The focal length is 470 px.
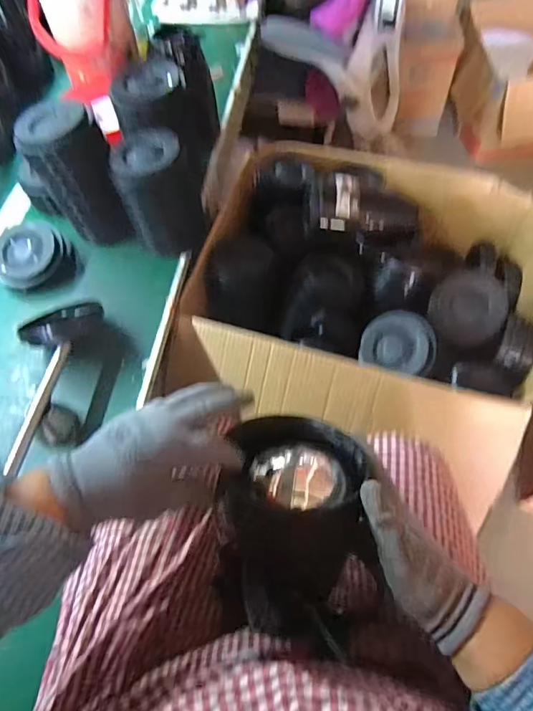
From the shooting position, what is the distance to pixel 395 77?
152.1cm

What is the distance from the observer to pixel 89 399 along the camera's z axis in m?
0.684

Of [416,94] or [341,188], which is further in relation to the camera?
[416,94]

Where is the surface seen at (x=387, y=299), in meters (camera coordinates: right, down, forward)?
(0.217, -0.101, 0.838)

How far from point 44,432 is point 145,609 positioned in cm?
31.0

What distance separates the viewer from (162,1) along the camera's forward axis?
127.0cm

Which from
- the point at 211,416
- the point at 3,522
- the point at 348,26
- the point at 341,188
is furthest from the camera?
the point at 348,26

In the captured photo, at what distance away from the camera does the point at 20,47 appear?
103.6cm

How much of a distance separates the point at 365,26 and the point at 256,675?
1465mm

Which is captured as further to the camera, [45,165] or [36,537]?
[45,165]

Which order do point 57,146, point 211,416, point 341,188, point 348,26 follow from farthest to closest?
point 348,26, point 341,188, point 57,146, point 211,416

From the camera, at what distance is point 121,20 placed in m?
0.895

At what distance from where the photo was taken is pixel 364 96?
1.337 metres

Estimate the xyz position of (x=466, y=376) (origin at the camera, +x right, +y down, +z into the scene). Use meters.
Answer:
(0.320, 0.034, 0.744)

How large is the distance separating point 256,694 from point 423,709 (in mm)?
125

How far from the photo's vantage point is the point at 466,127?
1.969 metres

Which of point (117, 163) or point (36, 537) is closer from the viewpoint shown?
point (36, 537)

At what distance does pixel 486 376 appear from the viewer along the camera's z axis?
740 mm

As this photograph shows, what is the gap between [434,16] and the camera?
1.752 m

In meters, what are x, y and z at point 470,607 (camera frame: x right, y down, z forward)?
(0.148, 0.183, 0.339)

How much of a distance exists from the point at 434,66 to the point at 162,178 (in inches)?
66.64

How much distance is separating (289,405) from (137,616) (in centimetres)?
40.6

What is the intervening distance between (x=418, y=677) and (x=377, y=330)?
1.608 feet
